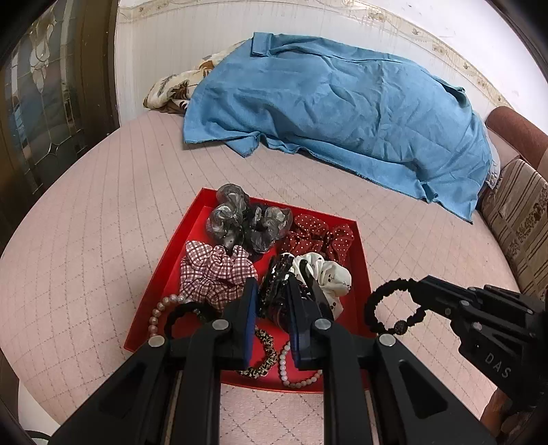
The camera depth at the spot at pixel [255, 380] is 16 centimeters.
Of the spot at pixel [288, 410] and the spot at pixel [220, 118], the one with the larger depth is the spot at pixel [220, 118].
Of the spot at pixel [190, 278] and the spot at pixel [189, 362], the one in front from the camera's view is the spot at pixel [189, 362].
The distance between the lens and the spot at pixel [318, 102] is 44 centimeters.
The real-world distance between the spot at pixel [255, 380] and the spot at pixel [189, 362] is approximately 14 centimeters.
The 3D distance between the spot at pixel [258, 189] and the spot at pixel [288, 410] comes to 33 centimeters.
